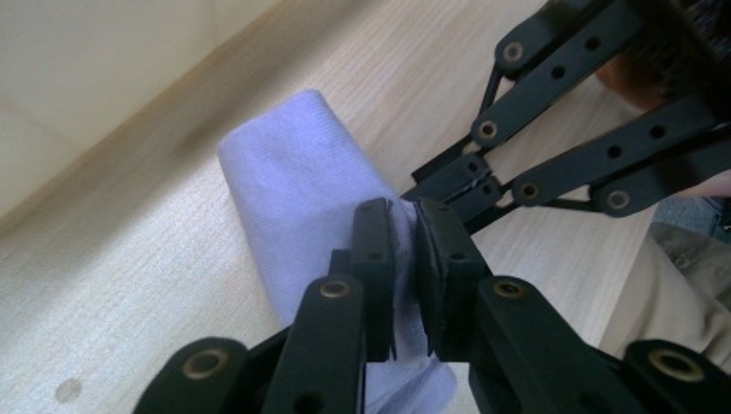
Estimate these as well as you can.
- What's the 3D distance the spot at pixel 347,25 to the spot at pixel 138,351?
- The distance is about 144 millimeters.
- Is the spot at pixel 118,197 more distant from the camera than 200 millimeters? Reply YES or NO.
- NO
- The spot at pixel 259,156 and the spot at pixel 204,237: which one is nearer to the camera?
- The spot at pixel 259,156 sits closer.
